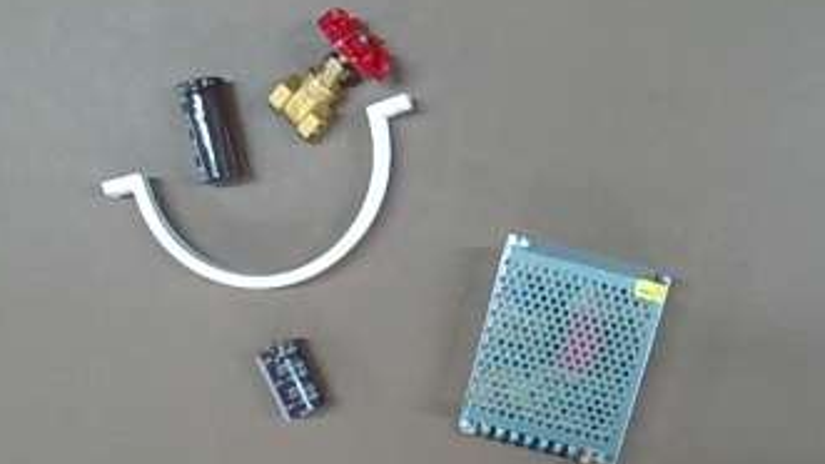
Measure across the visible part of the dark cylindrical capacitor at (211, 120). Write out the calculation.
True size ≈ 6.1 cm
Edges: (200, 79), (227, 180)
Size in pixels = √((227 - 200)² + (180 - 79)²) = 105 px
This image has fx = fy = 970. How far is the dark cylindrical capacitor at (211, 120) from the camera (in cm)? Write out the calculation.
Distance from the camera = focal length × true size / size in pixels = 970 × 6.1 / 105 = 56.4 cm
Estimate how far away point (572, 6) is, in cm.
58.5
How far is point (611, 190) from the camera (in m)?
0.605
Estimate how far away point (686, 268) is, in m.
0.611
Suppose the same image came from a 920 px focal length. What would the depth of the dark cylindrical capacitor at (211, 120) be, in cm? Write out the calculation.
Distance from the camera = focal length × true size / size in pixels = 920 × 6.1 / 105 = 53.4 cm
